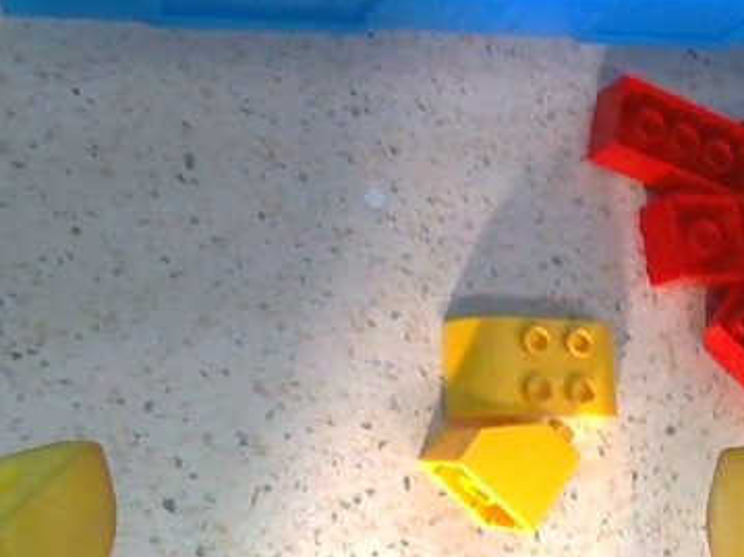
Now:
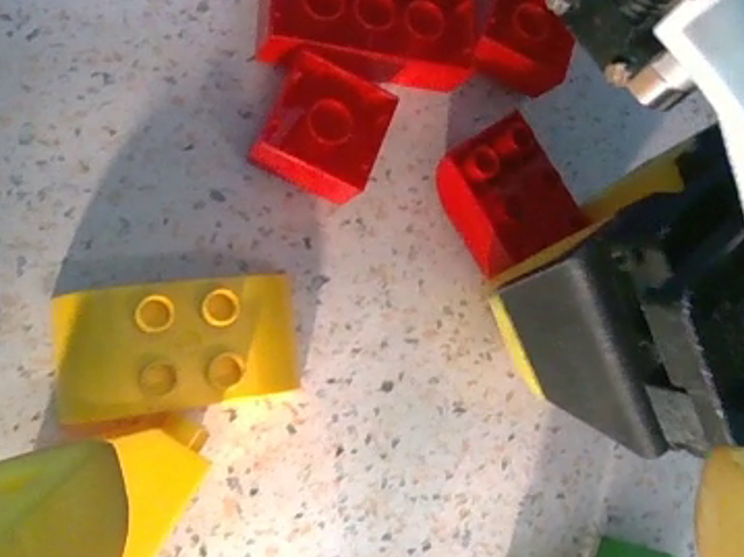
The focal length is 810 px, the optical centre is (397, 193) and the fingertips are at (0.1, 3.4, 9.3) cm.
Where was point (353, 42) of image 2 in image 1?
[669, 162]
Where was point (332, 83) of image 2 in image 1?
[655, 189]
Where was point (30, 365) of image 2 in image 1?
[427, 368]
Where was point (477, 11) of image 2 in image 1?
out of view
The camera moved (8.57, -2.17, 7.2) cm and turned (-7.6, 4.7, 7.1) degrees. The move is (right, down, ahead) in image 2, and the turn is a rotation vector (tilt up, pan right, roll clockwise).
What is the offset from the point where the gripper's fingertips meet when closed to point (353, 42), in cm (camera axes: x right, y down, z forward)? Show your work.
Same point in image 1: (669, 162)
Lens distortion: small
With the camera's turn undone = (669, 162) rotated by (7.6, -4.7, -7.1) degrees = (588, 26)
Shift in x = 588 − 353 = 235 px
Pixels from centre = 588 − 397 = 191 px
Depth = (focal length × move right − pixels from centre × move ahead) / shift = (810 × 8.57 − 191 × 7.2) / 235 = (6941.7 − 1375.2) / 235 = 5566.5 / 235 = 23.7 cm
Right of the camera = (x − centre x) × depth / focal length = (353 − 397) × 23.7 / 810 = -1.3 cm
Down from the camera = (y − centre y) × depth / focal length = (42 − 193) × 23.7 / 810 = -4.4 cm
Offset = (right, down, depth) − fingertips = (-1.3, -4.4, 23.7) − (0.1, 3.4, 9.3) = (-1.4, -7.8, 14.4) cm
Between the fingers? no
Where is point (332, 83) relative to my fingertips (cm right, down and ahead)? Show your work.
Same point in image 1: (655, 189)
Lens distortion: small
With the camera's turn undone = (655, 189) rotated by (7.6, -4.7, -7.1) degrees = (577, 55)
Shift in x = 577 − 332 = 245 px
Pixels from centre = 577 − 397 = 180 px
Depth = (focal length × move right − pixels from centre × move ahead) / shift = (810 × 8.57 − 180 × 7.2) / 245 = (6941.7 − 1296) / 245 = 5645.7 / 245 = 23.0 cm
Right of the camera = (x − centre x) × depth / focal length = (332 − 397) × 23.0 / 810 = -1.8 cm
Down from the camera = (y − centre y) × depth / focal length = (83 − 193) × 23.0 / 810 = -3.1 cm
Offset = (right, down, depth) − fingertips = (-1.8, -3.1, 23.0) − (0.1, 3.4, 9.3) = (-1.9, -6.5, 13.7) cm
Between the fingers? no
